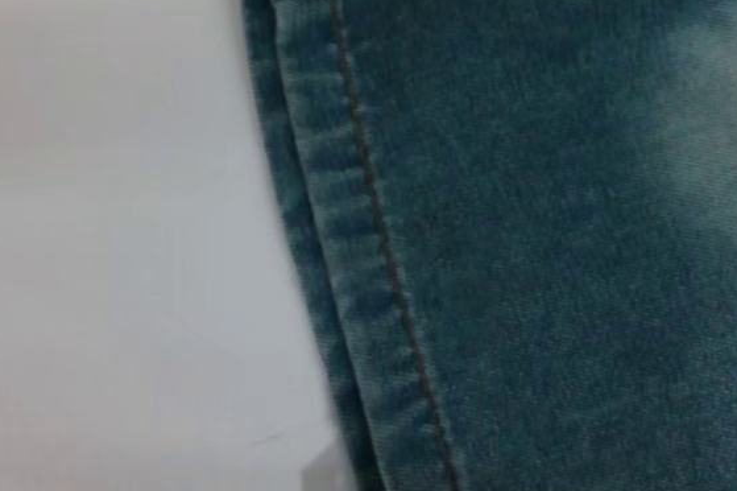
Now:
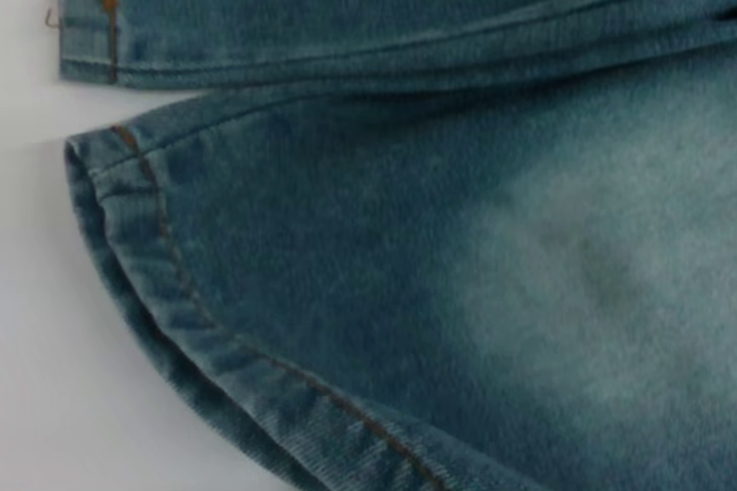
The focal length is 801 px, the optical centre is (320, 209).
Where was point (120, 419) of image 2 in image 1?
[273, 218]
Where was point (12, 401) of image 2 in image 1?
[163, 186]
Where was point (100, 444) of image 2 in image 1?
[250, 240]
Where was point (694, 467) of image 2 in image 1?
out of view
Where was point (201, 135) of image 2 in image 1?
out of view
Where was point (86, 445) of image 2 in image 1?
[235, 240]
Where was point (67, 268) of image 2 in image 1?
[231, 56]
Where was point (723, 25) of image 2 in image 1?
out of view
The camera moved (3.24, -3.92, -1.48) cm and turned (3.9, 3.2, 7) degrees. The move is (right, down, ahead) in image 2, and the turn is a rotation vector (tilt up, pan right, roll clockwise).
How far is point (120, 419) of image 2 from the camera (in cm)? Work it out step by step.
Match in image 1: (273, 218)
Lens distortion: small
Corrected for the turn = (273, 218) rotated by (-3.9, -3.2, -7) degrees = (233, 281)
Parallax in y = 281 − 419 = -138 px
Pixels from centre = 281 − 209 = 72 px
Depth = (focal length × move down − pixels from centre × move ahead) / parallax = (801 × (-3.92) − 72 × (-1.48)) / (-138) = (-3139.92 − (-106.56)) / (-138) = -3033.36 / (-138) = 22.0 cm
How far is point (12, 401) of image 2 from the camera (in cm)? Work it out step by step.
Match in image 1: (163, 186)
Lens distortion: small
Corrected for the turn = (163, 186) rotated by (-3.9, -3.2, -7) degrees = (118, 263)
Parallax in y = 263 − 401 = -138 px
Pixels from centre = 263 − 209 = 54 px
Depth = (focal length × move down − pixels from centre × move ahead) / parallax = (801 × (-3.92) − 54 × (-1.48)) / (-138) = (-3139.92 − (-79.92)) / (-138) = -3060 / (-138) = 22.2 cm
